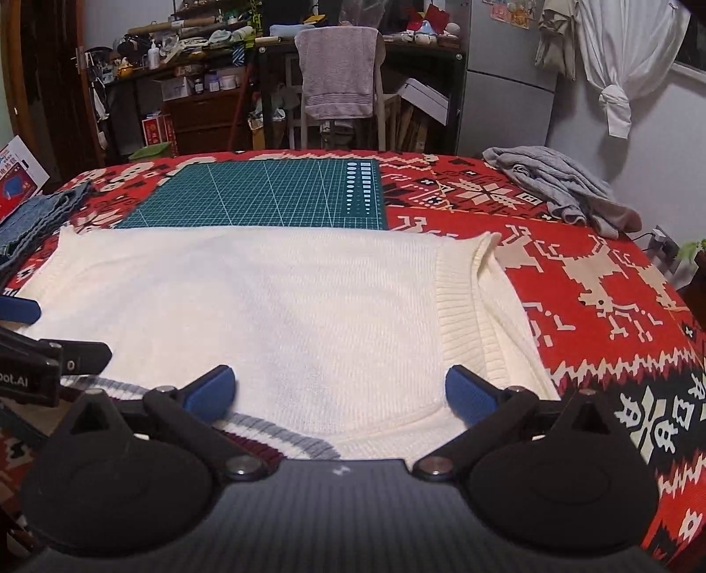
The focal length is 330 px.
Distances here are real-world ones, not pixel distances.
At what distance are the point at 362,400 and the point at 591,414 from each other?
98 mm

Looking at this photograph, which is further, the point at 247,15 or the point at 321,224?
the point at 247,15

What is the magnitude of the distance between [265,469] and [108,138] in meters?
2.345

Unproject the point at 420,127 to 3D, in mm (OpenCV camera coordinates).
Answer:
(413, -834, 1495)

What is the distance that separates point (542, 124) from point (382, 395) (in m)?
1.774

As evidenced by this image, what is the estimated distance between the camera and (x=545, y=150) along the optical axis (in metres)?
0.377

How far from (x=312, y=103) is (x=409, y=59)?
0.685m

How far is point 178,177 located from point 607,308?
529 millimetres

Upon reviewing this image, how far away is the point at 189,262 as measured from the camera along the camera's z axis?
221 mm

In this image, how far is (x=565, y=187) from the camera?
1.090 feet

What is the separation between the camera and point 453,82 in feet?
4.154

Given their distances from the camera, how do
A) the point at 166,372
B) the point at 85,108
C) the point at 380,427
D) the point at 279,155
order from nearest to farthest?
1. the point at 380,427
2. the point at 166,372
3. the point at 279,155
4. the point at 85,108

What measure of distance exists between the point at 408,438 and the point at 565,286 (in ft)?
0.642

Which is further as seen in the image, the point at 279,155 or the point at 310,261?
the point at 279,155

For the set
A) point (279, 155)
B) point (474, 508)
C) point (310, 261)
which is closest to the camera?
point (474, 508)

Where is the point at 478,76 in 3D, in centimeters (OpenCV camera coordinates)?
(64.3, -99.2, 118.4)

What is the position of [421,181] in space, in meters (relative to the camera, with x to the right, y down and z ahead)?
(0.102, -0.135, 0.385)

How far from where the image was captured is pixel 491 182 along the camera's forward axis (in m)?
0.394

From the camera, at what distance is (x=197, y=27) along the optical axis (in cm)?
133.9

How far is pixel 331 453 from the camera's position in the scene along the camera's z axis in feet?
0.390

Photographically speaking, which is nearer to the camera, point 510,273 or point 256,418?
point 256,418

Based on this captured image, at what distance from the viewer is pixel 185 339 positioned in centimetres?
16.8

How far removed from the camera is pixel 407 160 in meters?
0.455
